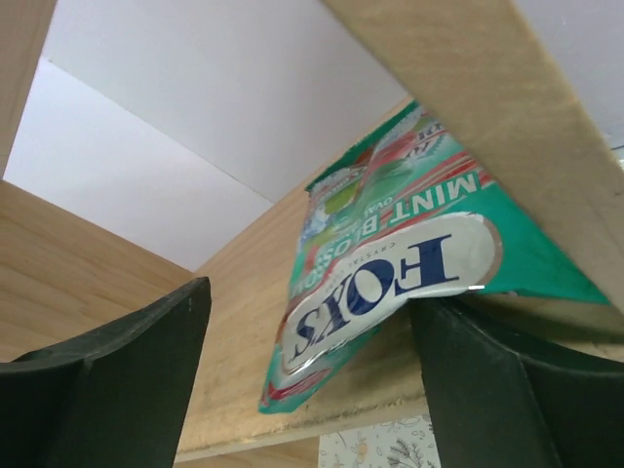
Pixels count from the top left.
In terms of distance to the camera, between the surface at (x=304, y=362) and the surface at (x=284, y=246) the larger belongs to the surface at (x=284, y=246).
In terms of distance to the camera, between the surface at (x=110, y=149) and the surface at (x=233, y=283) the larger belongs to the surface at (x=110, y=149).
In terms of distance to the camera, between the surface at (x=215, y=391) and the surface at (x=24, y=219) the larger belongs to the surface at (x=24, y=219).
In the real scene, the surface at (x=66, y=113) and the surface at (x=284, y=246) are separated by 0.439 m, point to point.
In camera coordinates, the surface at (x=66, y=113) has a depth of 0.529 m.
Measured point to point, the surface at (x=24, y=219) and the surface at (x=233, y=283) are 0.208 m apart.
